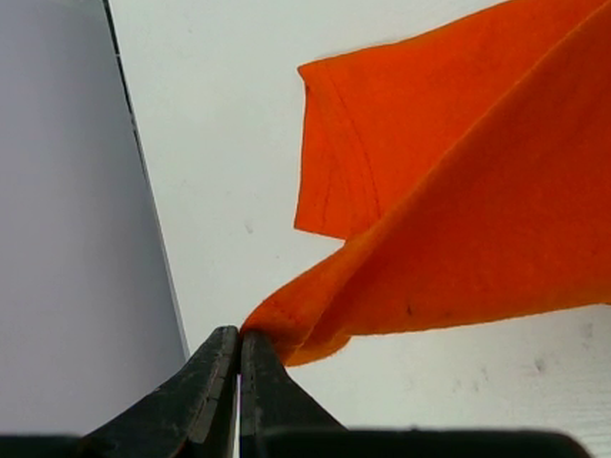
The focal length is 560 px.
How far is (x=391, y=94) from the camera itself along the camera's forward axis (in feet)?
1.109

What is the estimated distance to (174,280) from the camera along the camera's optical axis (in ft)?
1.542

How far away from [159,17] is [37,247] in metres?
0.217

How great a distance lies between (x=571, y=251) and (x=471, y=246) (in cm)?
4.2

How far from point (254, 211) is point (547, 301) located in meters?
0.218

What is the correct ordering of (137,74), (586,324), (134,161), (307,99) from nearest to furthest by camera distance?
(586,324), (307,99), (137,74), (134,161)

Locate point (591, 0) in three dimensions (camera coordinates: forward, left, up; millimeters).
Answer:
(271, -129, 103)

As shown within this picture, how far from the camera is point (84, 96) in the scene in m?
0.534

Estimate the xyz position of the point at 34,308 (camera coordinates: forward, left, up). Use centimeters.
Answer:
(43.4, 22.0, -6.5)

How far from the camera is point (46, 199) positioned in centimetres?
47.1

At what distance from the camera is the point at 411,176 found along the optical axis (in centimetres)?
33.2

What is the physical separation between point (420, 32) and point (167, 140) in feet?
0.757

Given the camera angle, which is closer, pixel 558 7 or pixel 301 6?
pixel 558 7

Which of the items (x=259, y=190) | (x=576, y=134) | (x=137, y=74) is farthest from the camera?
(x=137, y=74)

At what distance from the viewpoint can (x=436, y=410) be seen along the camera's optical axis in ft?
1.073

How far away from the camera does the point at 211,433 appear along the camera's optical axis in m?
0.077

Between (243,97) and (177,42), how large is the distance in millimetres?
90

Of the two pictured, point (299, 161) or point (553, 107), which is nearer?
point (553, 107)

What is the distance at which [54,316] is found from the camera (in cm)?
44.5

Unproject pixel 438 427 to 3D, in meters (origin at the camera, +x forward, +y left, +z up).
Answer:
(0.327, -0.078, -0.117)

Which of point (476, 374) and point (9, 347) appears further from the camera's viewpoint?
point (9, 347)

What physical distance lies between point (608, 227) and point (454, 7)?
0.145m

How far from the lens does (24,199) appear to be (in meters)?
0.456
